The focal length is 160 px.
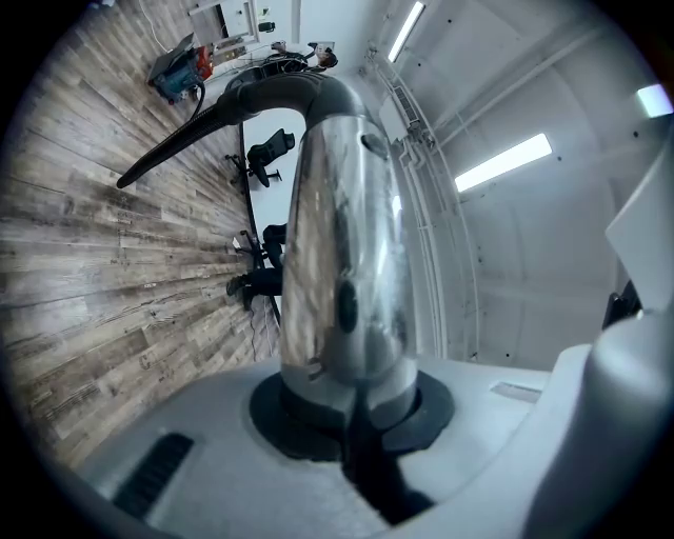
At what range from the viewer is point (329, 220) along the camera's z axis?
6.8 centimetres

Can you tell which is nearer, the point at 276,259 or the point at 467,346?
the point at 276,259

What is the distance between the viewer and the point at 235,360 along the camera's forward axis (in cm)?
109.2

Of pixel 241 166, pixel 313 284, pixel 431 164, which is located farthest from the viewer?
pixel 431 164

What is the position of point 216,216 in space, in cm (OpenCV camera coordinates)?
(-126.7, -51.0, 136.3)

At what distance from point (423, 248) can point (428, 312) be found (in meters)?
1.34

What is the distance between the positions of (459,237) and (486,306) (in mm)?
1383

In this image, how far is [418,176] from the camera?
2440 mm

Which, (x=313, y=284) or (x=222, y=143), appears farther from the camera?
(x=222, y=143)

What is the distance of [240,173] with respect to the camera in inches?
80.22

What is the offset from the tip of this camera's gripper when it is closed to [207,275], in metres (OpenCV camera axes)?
(-1.081, 0.023, 0.974)

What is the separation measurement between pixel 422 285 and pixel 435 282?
50.7cm

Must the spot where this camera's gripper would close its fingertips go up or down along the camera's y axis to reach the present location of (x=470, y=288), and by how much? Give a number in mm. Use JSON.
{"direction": "down", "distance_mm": 371}

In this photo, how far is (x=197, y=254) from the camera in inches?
39.18

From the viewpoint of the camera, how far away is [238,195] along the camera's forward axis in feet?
6.66

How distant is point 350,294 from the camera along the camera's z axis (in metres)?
0.06

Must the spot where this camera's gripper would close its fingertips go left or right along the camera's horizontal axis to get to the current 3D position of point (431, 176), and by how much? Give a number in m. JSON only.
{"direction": "right", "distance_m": 1.584}

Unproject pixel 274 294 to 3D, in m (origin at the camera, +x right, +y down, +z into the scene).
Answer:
(-0.691, 0.299, 1.601)

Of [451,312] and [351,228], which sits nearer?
[351,228]

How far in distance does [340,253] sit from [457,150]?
319.5 centimetres

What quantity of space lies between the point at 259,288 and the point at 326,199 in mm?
1731

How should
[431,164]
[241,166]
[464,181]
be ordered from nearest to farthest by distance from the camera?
[464,181], [241,166], [431,164]

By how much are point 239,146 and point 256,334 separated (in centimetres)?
311.0

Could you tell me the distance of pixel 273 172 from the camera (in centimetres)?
238.6

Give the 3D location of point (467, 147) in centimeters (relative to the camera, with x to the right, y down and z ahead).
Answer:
(193.5, -180.4, 171.1)

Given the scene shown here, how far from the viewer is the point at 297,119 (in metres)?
2.40

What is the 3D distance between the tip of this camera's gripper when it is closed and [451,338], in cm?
360.1
